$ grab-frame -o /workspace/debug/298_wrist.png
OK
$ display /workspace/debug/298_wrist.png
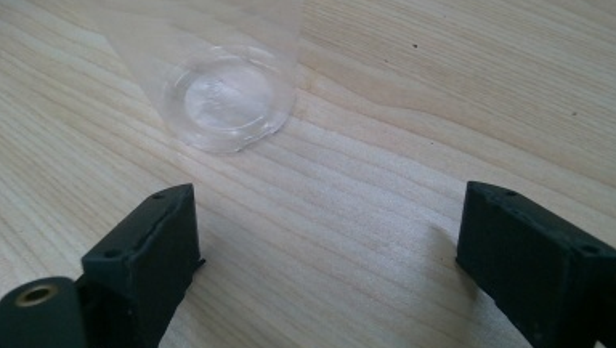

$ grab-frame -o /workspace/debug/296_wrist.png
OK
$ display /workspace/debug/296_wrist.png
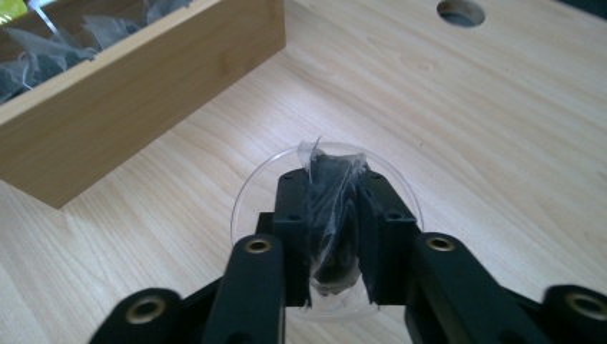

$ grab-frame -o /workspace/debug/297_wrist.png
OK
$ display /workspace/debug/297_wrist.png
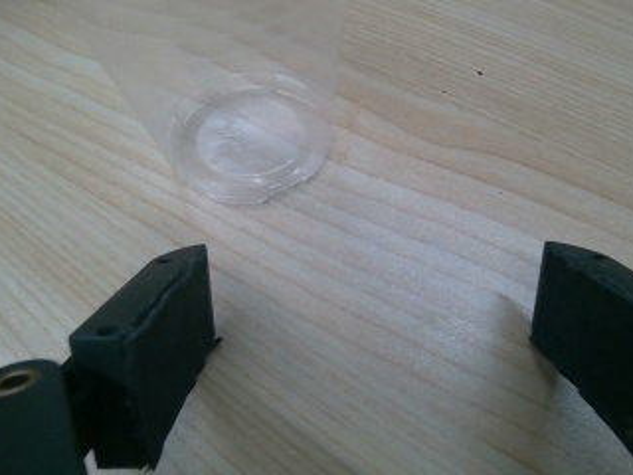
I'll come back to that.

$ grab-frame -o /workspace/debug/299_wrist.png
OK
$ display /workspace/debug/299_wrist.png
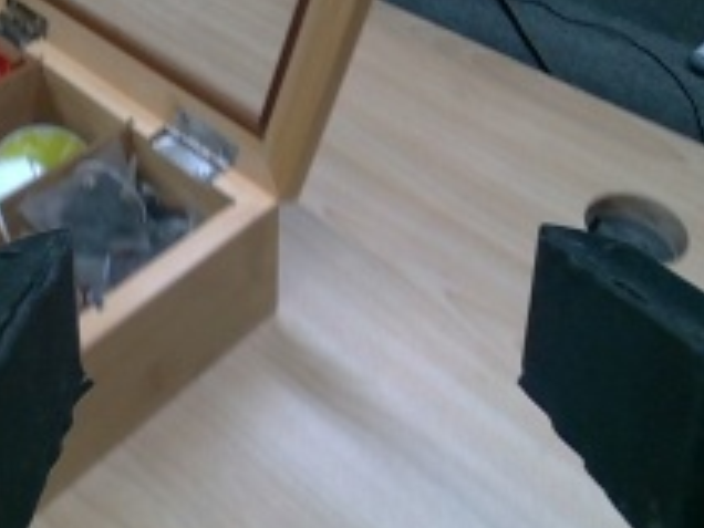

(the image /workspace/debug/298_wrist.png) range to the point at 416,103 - 13.2 cm
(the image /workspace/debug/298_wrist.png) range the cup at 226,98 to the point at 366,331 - 9.1 cm
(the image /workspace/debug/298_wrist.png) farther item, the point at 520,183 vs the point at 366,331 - the point at 520,183
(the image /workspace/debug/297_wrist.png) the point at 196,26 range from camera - 16.2 cm
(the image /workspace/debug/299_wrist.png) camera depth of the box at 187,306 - 27.2 cm
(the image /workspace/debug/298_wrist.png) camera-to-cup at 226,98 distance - 12.8 cm
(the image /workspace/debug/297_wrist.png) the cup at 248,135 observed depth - 13.1 cm
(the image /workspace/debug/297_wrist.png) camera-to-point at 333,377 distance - 9.8 cm
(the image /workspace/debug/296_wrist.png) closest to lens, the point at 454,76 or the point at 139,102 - the point at 139,102
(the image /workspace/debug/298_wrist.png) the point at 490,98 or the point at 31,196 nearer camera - the point at 31,196
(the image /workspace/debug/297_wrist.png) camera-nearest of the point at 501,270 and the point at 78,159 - the point at 501,270
